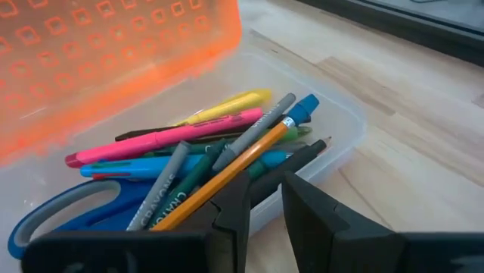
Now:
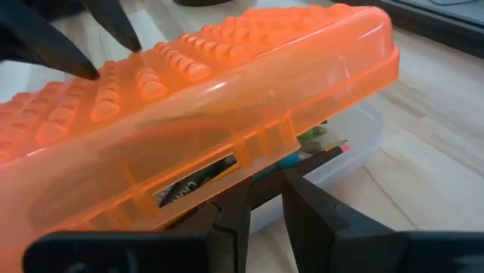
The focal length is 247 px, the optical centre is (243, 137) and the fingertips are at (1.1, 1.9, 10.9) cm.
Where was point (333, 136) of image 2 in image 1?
[318, 135]
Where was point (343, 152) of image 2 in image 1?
[327, 150]
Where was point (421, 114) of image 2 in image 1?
[391, 111]
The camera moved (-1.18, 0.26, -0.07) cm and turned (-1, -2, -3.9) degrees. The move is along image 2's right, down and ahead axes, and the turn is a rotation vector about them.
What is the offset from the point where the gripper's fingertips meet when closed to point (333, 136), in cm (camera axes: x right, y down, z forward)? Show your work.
Same point in image 1: (318, 135)
Lens distortion: small
With the camera's turn undone = (318, 135) rotated by (1, 2, 3.9) degrees = (328, 136)
Shift in x = 328 - 333 = -5 px, too small to triangulate
Depth ~ 17.5 cm
Right of the camera = (x - centre x) * depth / focal length = (333 - 243) * 17.5 / 247 = 6.4 cm
Down from the camera = (y - centre y) * depth / focal length = (136 - 137) * 17.5 / 247 = -0.1 cm
Offset = (right, down, depth) - fingertips = (6.4, -0.1, 17.5) - (1.1, 1.9, 10.9) = (5.3, -2.0, 6.6) cm
Would the fingertips close on that exact spot? no
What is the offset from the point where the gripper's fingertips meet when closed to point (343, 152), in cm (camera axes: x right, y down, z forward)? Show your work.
Same point in image 1: (327, 150)
Lens distortion: small
With the camera's turn undone = (327, 150) rotated by (1, 2, 3.9) degrees = (336, 152)
Shift in x = 336 - 343 = -7 px, too small to triangulate
Depth ~ 16.4 cm
Right of the camera = (x - centre x) * depth / focal length = (343 - 243) * 16.4 / 247 = 6.6 cm
Down from the camera = (y - centre y) * depth / focal length = (152 - 137) * 16.4 / 247 = 1.0 cm
Offset = (right, down, depth) - fingertips = (6.6, 1.0, 16.4) - (1.1, 1.9, 10.9) = (5.5, -0.9, 5.5) cm
Would the fingertips close on that exact spot? no
